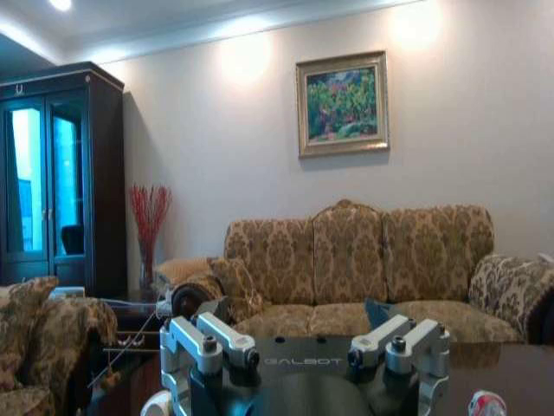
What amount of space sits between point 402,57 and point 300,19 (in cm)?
94.1

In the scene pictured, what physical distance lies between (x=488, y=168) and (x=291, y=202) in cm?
164.3

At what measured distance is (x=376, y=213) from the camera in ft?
7.319

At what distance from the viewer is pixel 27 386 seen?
1175 mm

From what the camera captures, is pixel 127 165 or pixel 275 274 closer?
pixel 275 274

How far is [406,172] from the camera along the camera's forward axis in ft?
7.898

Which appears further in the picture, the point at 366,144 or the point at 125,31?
the point at 125,31

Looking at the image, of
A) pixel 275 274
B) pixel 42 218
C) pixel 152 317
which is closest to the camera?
pixel 152 317

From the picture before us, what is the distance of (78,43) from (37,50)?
14.80 inches

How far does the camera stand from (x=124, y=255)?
111.69 inches

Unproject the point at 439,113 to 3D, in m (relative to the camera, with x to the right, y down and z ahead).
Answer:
(1.347, -0.627, 2.362)

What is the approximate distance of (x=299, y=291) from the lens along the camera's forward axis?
2166mm

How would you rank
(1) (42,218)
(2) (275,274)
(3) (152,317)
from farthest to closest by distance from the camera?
(1) (42,218)
(2) (275,274)
(3) (152,317)

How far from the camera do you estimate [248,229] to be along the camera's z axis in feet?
7.719

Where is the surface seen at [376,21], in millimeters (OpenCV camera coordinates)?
(853, -1270, 2475)

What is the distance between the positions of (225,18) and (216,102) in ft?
2.054

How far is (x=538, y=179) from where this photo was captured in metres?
2.220

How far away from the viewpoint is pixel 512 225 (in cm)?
224.8

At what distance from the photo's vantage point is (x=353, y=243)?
2.175 metres

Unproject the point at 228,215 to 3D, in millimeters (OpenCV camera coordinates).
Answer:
(-481, 15, 2680)

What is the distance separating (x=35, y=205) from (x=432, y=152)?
3615 millimetres

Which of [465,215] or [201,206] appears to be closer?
[465,215]

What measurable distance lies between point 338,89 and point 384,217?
0.956m
